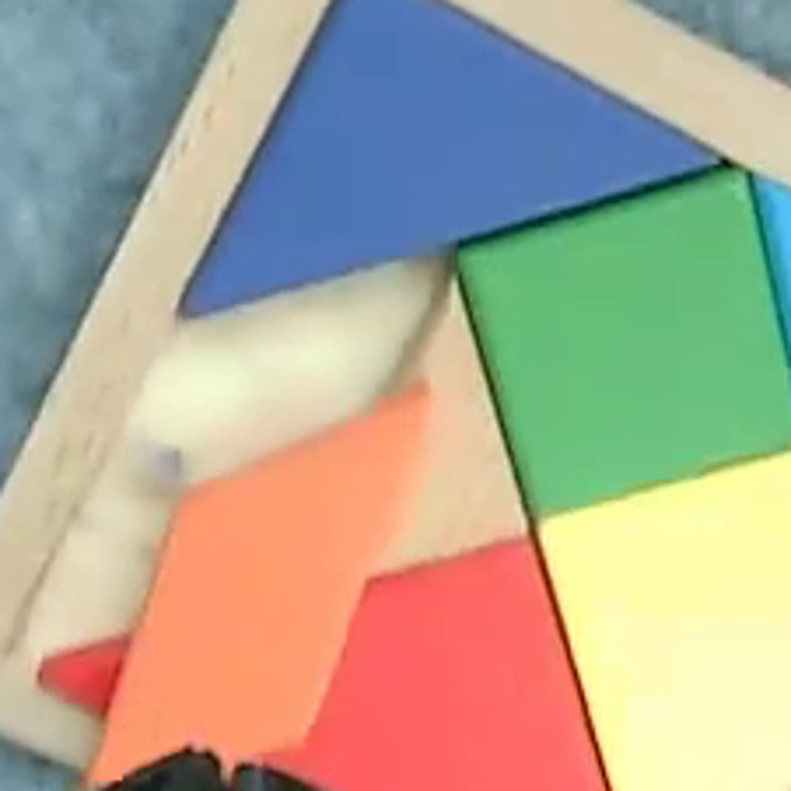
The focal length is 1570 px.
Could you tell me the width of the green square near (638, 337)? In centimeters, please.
3.5 centimeters.
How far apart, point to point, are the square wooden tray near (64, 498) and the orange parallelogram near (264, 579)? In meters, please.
0.028 meters.
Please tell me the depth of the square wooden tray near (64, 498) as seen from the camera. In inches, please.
8.0 inches.
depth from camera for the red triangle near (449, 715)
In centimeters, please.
20.9 centimeters.
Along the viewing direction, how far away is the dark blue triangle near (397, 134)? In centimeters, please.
18.4 centimeters.
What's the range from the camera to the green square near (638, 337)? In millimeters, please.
191 millimeters.
